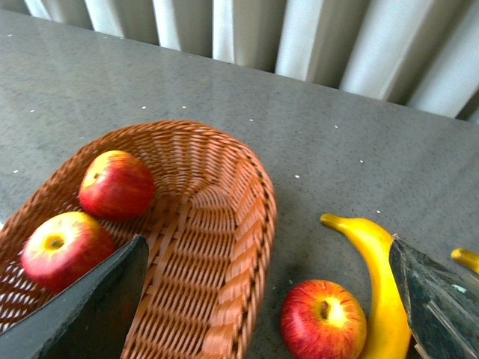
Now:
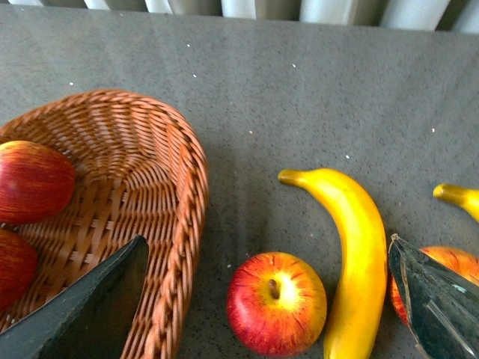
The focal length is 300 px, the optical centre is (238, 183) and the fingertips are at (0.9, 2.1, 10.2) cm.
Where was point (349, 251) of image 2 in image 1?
[383, 290]
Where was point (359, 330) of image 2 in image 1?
[391, 358]
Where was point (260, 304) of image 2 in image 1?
[315, 319]
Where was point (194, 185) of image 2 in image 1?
[266, 212]
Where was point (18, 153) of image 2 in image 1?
[124, 161]
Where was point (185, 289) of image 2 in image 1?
[258, 296]
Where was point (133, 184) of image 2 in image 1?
[198, 203]
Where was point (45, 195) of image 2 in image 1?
[136, 199]
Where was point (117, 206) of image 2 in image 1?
[184, 219]
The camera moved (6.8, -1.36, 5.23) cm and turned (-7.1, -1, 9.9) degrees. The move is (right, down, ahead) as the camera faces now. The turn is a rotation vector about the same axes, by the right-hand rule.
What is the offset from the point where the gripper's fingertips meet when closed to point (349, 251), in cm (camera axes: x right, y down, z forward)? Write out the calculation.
Match in image 1: (383, 290)
Lens distortion: small
Without the rotation = (383, 290) rotated by (7.1, 1, -9.9) degrees = (398, 225)
Parallax in x = 398 - 349 = 49 px
Pixels from centre = 398 - 238 = 160 px
Depth = (focal length × move right - pixels from centre × move ahead) / parallax = (300 × 6.8 - 160 × 5.23) / 49 = (2040 - 836.8) / 49 = 1203.2 / 49 = 24.6 cm
Right of the camera = (x - centre x) × depth / focal length = (349 - 238) × 24.6 / 300 = 9.1 cm
Down from the camera = (y - centre y) × depth / focal length = (251 - 183) × 24.6 / 300 = 5.6 cm
Offset = (right, down, depth) - fingertips = (9.1, 5.6, 24.6) - (0.9, 2.1, 10.2) = (8.2, 3.5, 14.4) cm
Between the fingers? no
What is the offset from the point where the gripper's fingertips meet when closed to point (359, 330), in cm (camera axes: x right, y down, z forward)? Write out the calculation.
Match in image 1: (391, 358)
Lens distortion: small
Without the rotation = (391, 358) rotated by (7.1, 1, -9.9) degrees = (412, 286)
Parallax in x = 412 - 359 = 53 px
Pixels from centre = 412 - 238 = 174 px
Depth = (focal length × move right - pixels from centre × move ahead) / parallax = (300 × 6.8 - 174 × 5.23) / 53 = (2040 - 910.02) / 53 = 1129.98 / 53 = 21.3 cm
Right of the camera ≈ 8.7 cm
Down from the camera ≈ 10.6 cm
Offset = (right, down, depth) - fingertips = (8.7, 10.6, 21.3) - (0.9, 2.1, 10.2) = (7.8, 8.5, 11.1) cm
Between the fingers? no
